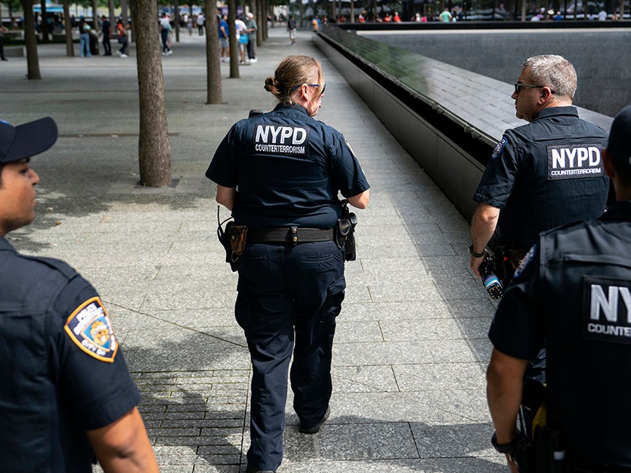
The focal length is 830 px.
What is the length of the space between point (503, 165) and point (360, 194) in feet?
2.23

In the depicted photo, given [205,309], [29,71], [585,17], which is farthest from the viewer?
[585,17]

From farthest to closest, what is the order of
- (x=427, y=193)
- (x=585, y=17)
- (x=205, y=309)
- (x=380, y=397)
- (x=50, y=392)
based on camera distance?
(x=585, y=17), (x=427, y=193), (x=205, y=309), (x=380, y=397), (x=50, y=392)

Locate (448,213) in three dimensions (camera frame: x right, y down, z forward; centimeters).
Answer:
(146, -25, 907)

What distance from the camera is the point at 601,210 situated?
152 inches

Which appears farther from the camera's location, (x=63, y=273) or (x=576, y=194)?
(x=576, y=194)

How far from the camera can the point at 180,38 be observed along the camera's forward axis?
2233 inches

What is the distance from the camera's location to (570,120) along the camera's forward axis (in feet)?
12.5

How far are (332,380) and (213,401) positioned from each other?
0.76 meters

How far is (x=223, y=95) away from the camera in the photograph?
65.7ft

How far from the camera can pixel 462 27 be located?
35167 millimetres

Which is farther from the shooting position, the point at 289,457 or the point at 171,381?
the point at 171,381

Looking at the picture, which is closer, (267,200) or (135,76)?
(267,200)

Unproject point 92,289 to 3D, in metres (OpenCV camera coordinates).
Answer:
(-0.55, 0.13, 2.01)

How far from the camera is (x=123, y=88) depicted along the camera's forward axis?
22132 mm

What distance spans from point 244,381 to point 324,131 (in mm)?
1840

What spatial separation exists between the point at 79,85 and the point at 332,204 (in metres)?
20.7

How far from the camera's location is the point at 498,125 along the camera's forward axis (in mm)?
8332

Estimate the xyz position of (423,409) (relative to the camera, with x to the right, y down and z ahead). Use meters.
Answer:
(0.60, 0.96, 4.60)

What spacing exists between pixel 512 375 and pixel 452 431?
2.12 metres

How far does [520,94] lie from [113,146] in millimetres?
10113

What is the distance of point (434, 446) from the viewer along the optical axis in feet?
13.8

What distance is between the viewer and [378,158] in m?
12.5
